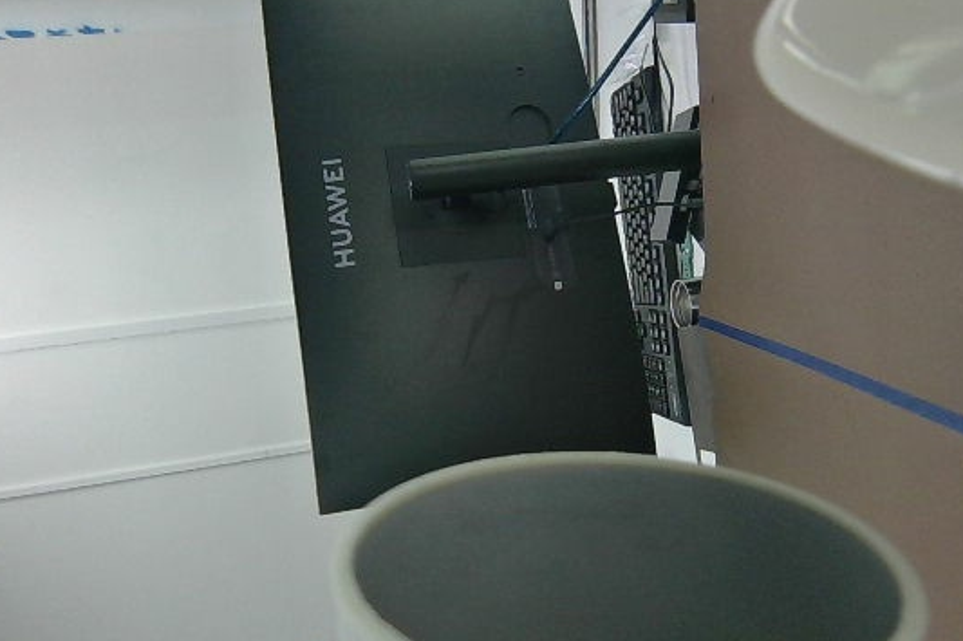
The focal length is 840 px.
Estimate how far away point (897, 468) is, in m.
0.485
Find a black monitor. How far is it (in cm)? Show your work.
Location: (467, 320)
Edge pixels: (289, 242), (612, 204)
Size in pixels = √((612 − 289)² + (242 − 204)²) = 325 px
Physical size ≈ 31.1 cm
Depth = focal length × physical size / size in pixels = 840 × 31.1 / 325 = 80.4 cm
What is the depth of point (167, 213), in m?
2.341
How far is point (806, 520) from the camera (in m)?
0.165
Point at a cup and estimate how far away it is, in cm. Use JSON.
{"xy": [555, 609], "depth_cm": 16.5}
